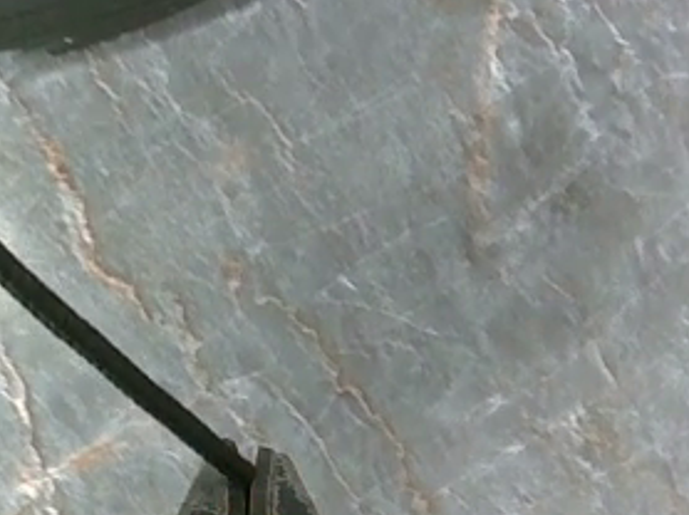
Estimate the distance between the camera and point (412, 30). (in m)
0.188 metres
How far is point (412, 30) from point (236, 95), in m?
0.035 metres
Can you tell if point (410, 459) is closer to the camera than point (127, 125)?
no
Now find how far point (276, 486) is from point (127, 125). (in m)
0.082 metres
What's the spatial distance between point (442, 55) and point (410, 459), in m?
0.083 metres
